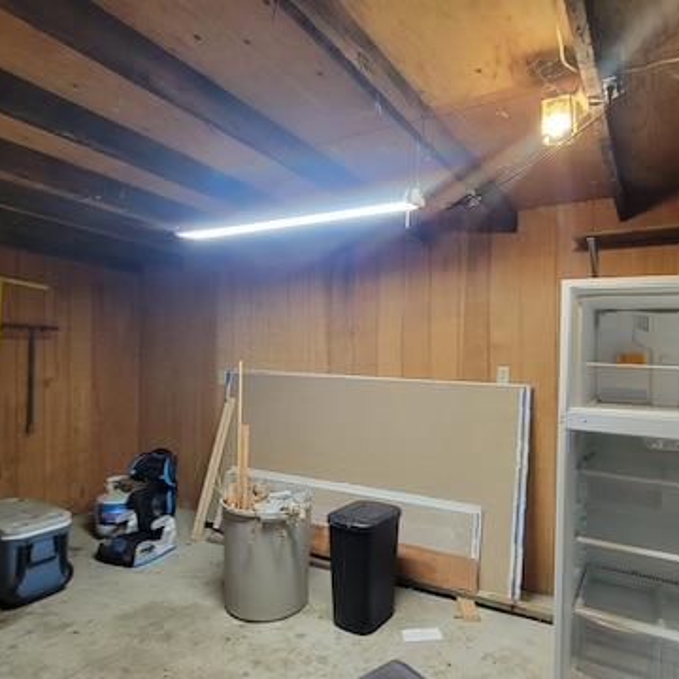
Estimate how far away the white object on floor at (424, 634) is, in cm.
260.7
